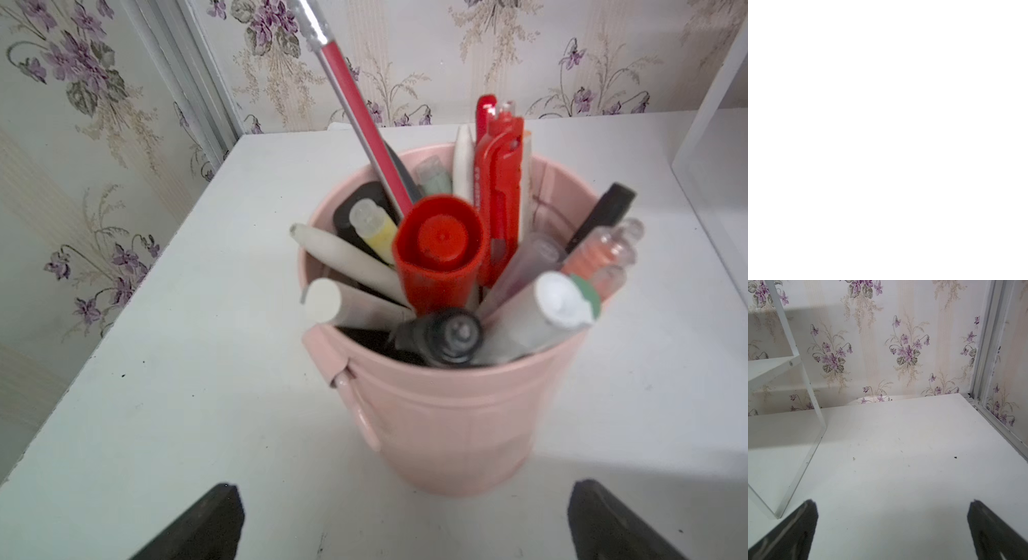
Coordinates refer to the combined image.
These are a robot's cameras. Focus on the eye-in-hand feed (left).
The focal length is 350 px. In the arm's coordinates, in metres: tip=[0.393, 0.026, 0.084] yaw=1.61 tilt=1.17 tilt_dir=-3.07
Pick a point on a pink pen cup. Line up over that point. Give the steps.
Pink pen cup: at (452, 415)
Where the gripper would land: (424, 541)
Error right in the image ~ 0.014 m
Error up in the image ~ 0.014 m
Image right, in the arm's axes = (cos(yaw), sin(yaw)) = (cos(1.61), sin(1.61)) = (-0.039, 0.999)
Image up, in the arm's axes = (-sin(yaw), cos(yaw)) = (-0.999, -0.039)
Move = error right * image right + error up * image up = 0.014 * (-0.039, 0.999) + 0.014 * (-0.999, -0.039) = (-0.015, 0.013) m
Goal = tip + move = (0.393, 0.026) + (-0.015, 0.013) = (0.378, 0.039) m
Distance to move = sqrt((-0.015)**2 + 0.013**2) = 0.01985 m
Lined up to begin with (within 0.02 m)? 0.01985 < 0.02, so yes
